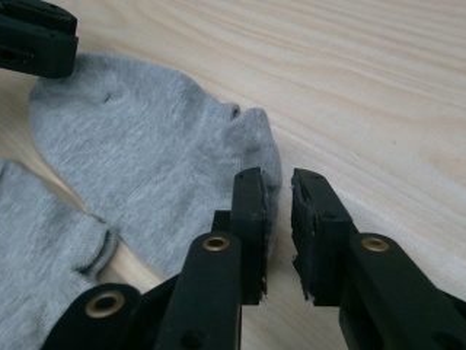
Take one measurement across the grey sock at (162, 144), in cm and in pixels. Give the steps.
Physical size ~ 7.6 cm
Endpoints: (90, 209), (213, 99)
Apparent size = sqrt((213 - 90)**2 + (209 - 99)**2) = 165 px
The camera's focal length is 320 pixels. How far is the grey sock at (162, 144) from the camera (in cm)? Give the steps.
Depth = focal length * physical size / apparent size = 320 * 7.6 / 165 = 14.7 cm
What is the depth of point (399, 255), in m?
0.064
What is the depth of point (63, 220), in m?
0.142
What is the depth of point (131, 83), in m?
0.170
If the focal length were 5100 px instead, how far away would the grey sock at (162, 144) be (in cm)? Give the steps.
Depth = focal length * physical size / apparent size = 5100 * 7.6 / 165 = 234.9 cm
